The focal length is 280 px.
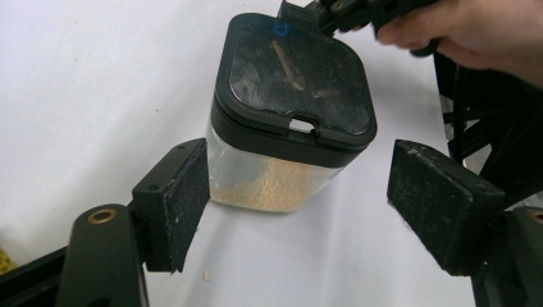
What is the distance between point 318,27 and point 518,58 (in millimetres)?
167

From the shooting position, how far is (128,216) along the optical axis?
67mm

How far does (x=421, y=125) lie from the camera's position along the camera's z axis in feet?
0.929

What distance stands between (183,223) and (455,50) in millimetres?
256

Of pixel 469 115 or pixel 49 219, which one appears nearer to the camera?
pixel 49 219

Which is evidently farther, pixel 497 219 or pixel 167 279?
pixel 167 279

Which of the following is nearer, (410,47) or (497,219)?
(497,219)

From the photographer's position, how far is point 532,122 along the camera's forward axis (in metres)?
0.301

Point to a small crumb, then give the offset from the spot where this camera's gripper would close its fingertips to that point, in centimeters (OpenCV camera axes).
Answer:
(206, 275), offset (-4.6, 6.6, 4.2)

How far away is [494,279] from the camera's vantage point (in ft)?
0.221

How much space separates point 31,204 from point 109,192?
0.036 m

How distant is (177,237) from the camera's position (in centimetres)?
7.7

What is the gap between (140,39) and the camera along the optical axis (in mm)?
229

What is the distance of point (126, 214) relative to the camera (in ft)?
0.221

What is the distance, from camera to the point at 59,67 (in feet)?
0.630

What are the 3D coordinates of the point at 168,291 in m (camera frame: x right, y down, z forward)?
(-0.054, 0.072, 0.144)

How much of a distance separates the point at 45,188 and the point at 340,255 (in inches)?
7.04

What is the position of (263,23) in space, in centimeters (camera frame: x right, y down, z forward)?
(-0.4, -6.8, 14.5)
